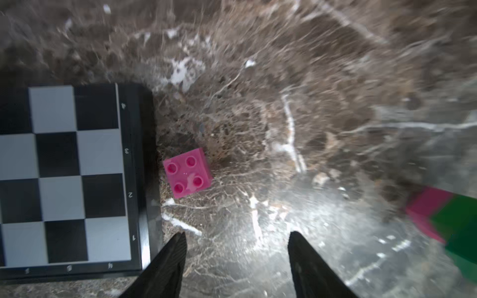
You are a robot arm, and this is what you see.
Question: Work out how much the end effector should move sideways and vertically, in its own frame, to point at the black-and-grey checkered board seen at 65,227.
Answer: Move the gripper 13.0 centimeters left and 2.3 centimeters down.

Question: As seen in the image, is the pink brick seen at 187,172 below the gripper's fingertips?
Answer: No.

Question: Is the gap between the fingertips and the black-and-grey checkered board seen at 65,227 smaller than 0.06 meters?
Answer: No

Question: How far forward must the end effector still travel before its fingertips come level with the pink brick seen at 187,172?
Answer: Around 5.0 centimeters forward.

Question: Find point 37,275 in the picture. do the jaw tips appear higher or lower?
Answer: The jaw tips are higher in the picture.

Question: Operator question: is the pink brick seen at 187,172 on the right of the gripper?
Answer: No

